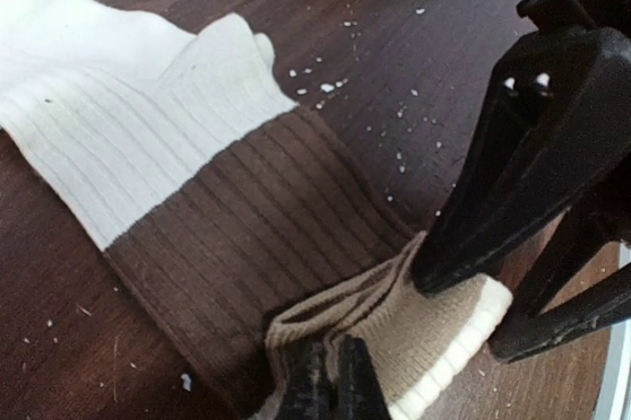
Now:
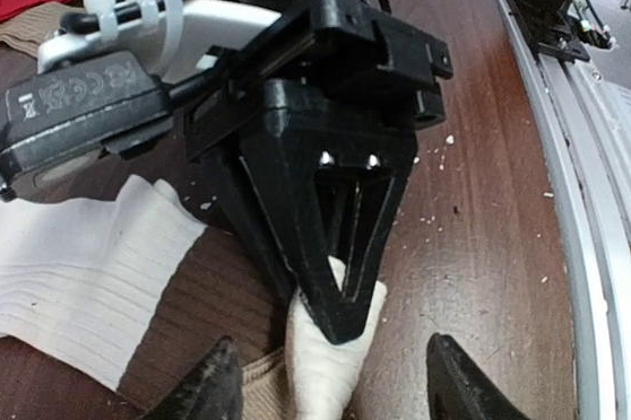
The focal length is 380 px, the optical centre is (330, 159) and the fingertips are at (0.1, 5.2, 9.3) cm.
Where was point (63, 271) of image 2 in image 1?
[104, 80]
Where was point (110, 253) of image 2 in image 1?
[170, 83]
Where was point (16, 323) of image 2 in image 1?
[16, 114]
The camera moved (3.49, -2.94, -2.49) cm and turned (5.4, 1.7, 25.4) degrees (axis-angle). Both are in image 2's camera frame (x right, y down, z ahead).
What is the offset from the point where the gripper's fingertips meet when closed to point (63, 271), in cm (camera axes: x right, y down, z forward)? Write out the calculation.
Same point in image 1: (104, 80)
Lens distortion: too large to triangulate
Depth by eye: about 13.5 cm
Right of the camera: about -11.8 cm
Down from the camera: about 4.9 cm
From the fingertips = (right, down, depth) - fingertips = (-11.8, 4.9, 13.5) - (0.1, 5.2, 9.3) = (-11.9, -0.3, 4.2) cm
Between the fingers? no
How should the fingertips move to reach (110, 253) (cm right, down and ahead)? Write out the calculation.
Same point in image 1: (170, 83)
Lens distortion: too large to triangulate
Depth by eye: about 14.6 cm
Right of the camera: about -9.8 cm
Down from the camera: about 4.2 cm
From the fingertips = (right, down, depth) - fingertips = (-9.8, 4.2, 14.6) - (0.1, 5.2, 9.3) = (-9.9, -1.0, 5.3) cm
Between the fingers? no
